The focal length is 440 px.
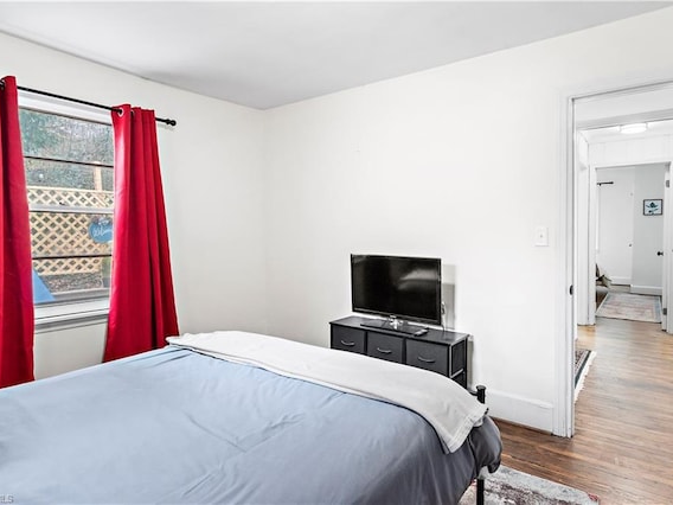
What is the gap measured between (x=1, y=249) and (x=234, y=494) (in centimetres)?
222

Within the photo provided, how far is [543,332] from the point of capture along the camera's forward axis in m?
2.84

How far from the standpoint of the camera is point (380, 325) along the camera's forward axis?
334 centimetres

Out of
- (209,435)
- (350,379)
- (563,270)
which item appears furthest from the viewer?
(563,270)

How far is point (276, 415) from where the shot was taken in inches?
63.1

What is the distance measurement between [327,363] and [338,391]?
0.26 metres

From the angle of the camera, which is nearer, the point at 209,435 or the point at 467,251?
the point at 209,435

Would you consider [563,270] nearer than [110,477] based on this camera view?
No

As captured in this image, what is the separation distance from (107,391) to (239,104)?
2978mm

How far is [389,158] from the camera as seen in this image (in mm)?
3517

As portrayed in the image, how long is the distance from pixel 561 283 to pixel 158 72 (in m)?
3.17

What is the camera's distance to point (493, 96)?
2979 mm

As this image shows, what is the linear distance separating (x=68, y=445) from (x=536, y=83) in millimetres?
3071

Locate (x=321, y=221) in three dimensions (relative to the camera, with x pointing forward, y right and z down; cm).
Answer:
(401, -13, -29)

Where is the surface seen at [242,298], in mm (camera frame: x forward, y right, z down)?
(4213, -897, 435)

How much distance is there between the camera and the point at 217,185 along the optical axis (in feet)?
13.0

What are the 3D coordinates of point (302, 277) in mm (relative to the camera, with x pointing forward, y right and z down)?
(4164, -317, 240)

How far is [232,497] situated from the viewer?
44.8 inches

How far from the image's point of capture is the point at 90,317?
3.07 meters

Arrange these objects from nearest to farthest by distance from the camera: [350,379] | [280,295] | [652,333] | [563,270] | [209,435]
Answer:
[209,435] → [350,379] → [563,270] → [280,295] → [652,333]

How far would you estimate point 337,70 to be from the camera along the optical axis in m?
3.26

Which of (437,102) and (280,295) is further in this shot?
(280,295)

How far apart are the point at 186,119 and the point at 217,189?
0.63 metres
